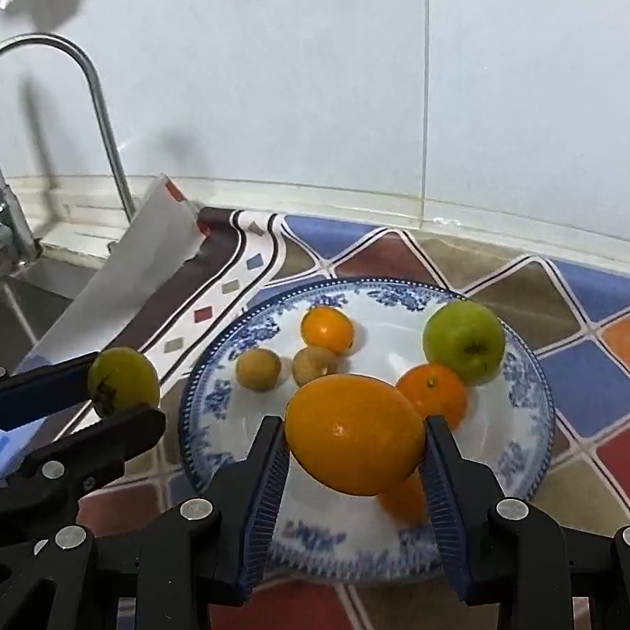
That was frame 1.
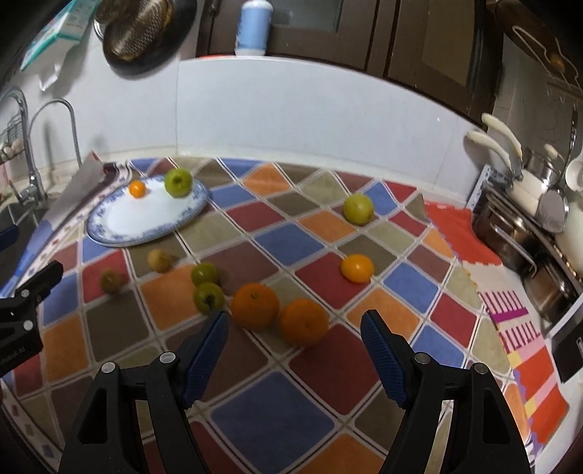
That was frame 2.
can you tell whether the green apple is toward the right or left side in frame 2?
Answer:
left
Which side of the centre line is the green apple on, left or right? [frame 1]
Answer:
right
